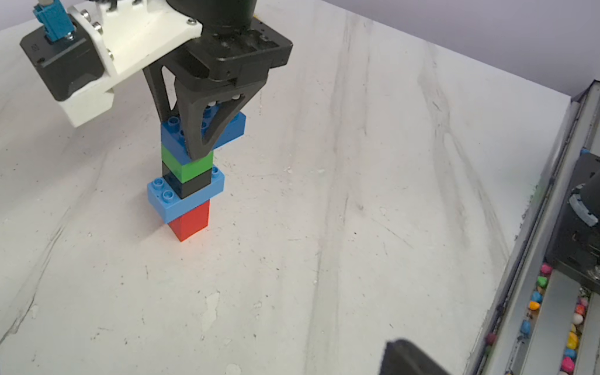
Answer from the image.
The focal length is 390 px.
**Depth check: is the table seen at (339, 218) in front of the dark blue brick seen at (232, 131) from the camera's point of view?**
No

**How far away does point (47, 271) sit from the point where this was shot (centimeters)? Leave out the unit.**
31.0

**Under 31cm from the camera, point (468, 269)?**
No

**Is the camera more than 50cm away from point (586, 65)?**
Yes

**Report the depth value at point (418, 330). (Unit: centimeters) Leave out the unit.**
37.7

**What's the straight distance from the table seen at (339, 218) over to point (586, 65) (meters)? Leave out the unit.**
0.535

